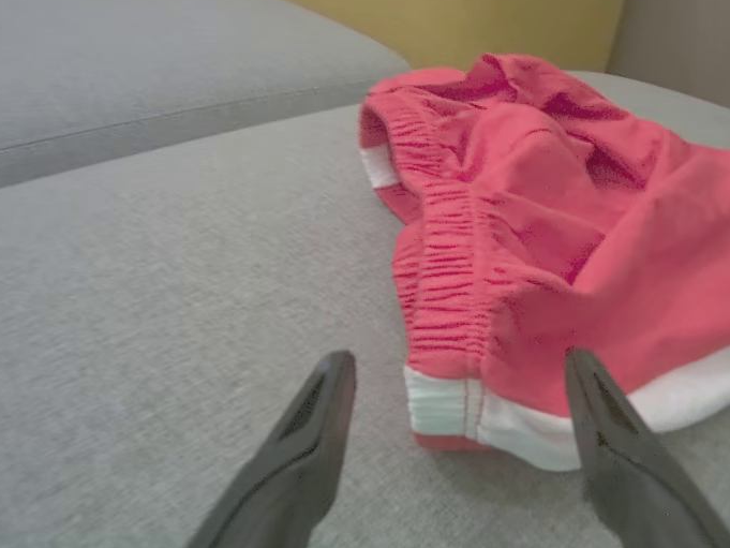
What is the distance between the shorts at (627, 249) and point (92, 347), measured point to point?
17.3 centimetres or so.
Please tell me the depth of point (93, 332) as seen from the camera.
Around 18.8 centimetres.
What's the camera depth reading for point (34, 232)?
Estimated at 25.1 centimetres.
Looking at this photo, what's the depth of the shorts at (627, 249)?
Estimated at 15.4 centimetres.
